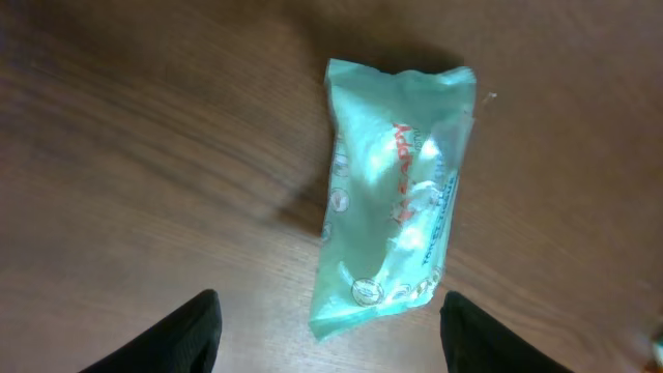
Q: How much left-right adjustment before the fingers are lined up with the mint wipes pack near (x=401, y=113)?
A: Best guess: 3 cm to the right.
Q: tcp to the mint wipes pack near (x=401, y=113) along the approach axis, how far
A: 6 cm forward.
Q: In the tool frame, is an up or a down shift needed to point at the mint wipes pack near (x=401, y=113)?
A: You'd move up.
